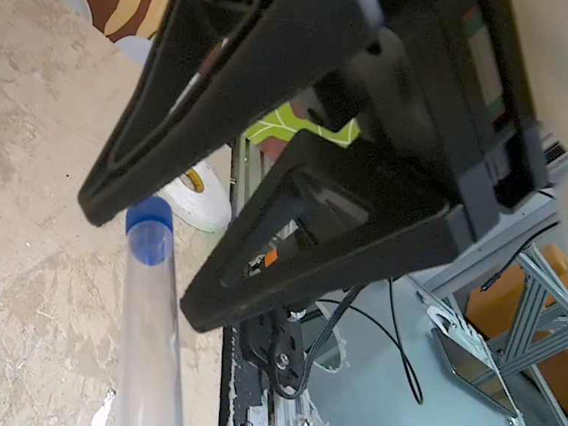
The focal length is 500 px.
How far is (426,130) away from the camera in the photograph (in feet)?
0.436

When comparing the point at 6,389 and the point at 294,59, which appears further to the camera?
the point at 6,389

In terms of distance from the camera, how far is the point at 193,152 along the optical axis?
11.6 centimetres

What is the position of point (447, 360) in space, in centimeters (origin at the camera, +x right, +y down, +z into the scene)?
(21.7, 19.6, 79.8)

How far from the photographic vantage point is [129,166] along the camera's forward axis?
0.122 metres

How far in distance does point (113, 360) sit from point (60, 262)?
0.075 metres

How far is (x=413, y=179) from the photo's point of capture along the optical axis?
0.153 m

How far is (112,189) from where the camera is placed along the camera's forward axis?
0.118 metres

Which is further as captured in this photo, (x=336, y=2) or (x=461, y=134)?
(x=461, y=134)

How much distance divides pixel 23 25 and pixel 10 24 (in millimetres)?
18

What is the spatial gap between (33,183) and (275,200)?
10.10 inches

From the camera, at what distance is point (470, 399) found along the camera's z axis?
2.593 ft

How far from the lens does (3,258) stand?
0.287 m

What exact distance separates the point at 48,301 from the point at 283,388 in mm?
223

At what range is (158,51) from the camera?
135 mm

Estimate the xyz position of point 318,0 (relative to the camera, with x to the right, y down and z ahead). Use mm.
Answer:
(6, -39, 104)

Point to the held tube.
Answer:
(149, 383)

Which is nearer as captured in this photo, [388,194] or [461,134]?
[461,134]
